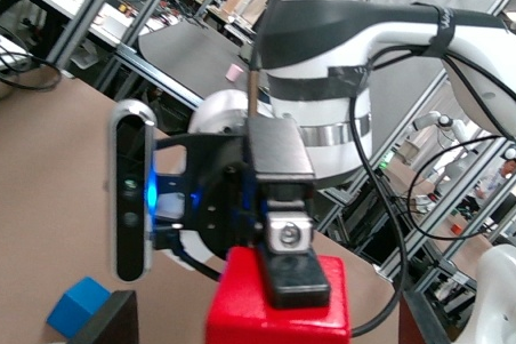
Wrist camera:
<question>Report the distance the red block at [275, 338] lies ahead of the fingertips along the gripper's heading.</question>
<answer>0.9 centimeters</answer>
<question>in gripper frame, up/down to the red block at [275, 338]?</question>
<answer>2.0 centimeters down</answer>
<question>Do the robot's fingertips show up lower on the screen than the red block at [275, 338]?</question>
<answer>no</answer>
